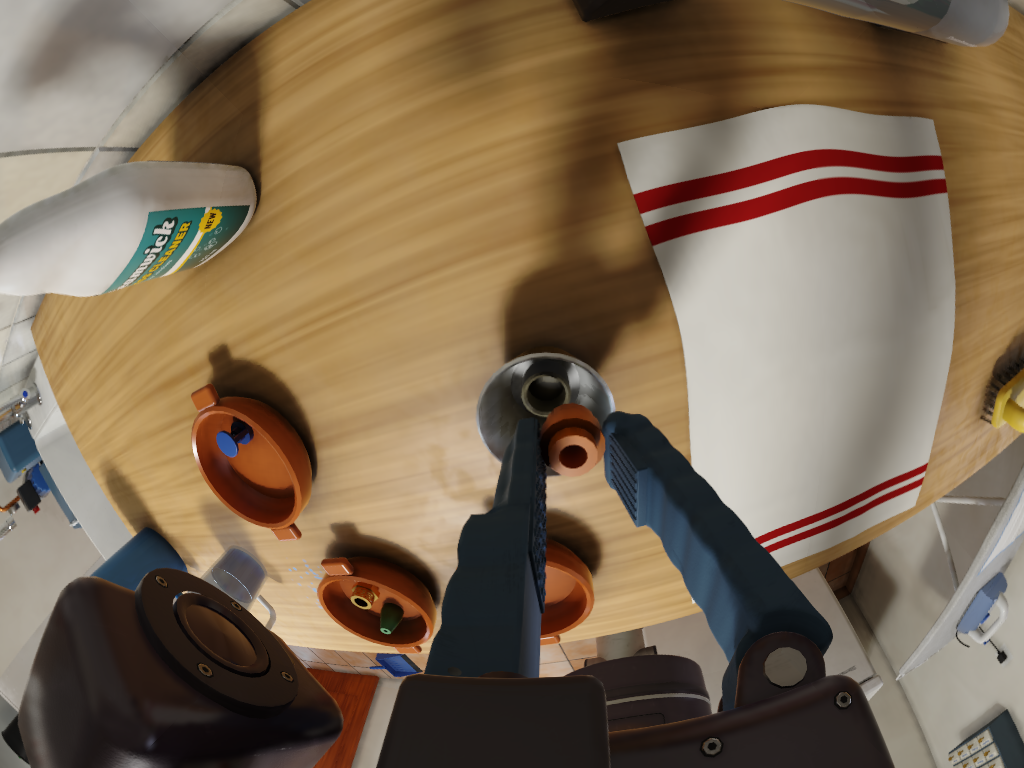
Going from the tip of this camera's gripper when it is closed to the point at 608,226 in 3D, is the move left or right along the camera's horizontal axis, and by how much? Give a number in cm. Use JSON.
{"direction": "right", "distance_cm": 4.0}

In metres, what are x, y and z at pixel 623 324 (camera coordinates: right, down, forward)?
(0.068, -0.036, 0.235)

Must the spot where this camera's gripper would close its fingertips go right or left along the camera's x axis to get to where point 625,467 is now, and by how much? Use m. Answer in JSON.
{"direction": "right", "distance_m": 0.031}

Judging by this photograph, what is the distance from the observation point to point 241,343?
0.259 m

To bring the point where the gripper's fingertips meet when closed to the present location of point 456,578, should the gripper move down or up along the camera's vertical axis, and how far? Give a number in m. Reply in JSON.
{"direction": "down", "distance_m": 0.022}

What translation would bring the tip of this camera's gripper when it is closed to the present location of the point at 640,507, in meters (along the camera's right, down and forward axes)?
(0.036, 0.018, -0.051)

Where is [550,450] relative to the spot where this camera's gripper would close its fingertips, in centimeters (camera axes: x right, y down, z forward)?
(0.1, -0.3, -2.8)

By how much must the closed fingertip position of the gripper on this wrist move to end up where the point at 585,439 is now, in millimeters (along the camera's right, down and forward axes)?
(16, -8, -31)

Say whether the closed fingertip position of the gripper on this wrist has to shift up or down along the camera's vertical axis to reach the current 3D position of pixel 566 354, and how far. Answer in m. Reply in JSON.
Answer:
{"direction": "up", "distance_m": 0.047}

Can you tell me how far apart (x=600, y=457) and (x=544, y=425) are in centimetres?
3.1

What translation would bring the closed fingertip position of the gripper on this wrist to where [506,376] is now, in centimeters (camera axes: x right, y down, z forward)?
(-1.9, -3.7, 3.2)

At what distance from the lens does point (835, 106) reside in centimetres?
15.9

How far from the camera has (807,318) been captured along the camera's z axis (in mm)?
220

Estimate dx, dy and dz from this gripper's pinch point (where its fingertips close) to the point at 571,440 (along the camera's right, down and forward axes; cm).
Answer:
(1.0, -0.8, -3.0)

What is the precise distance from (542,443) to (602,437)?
0.028 m

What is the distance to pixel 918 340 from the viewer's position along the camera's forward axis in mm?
211

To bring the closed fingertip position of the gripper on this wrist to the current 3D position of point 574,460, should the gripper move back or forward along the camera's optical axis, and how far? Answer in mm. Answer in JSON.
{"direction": "back", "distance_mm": 19}

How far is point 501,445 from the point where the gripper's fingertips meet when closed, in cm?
3.2

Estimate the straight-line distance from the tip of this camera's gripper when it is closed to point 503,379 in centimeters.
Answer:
5.0

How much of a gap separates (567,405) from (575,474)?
1.38 inches
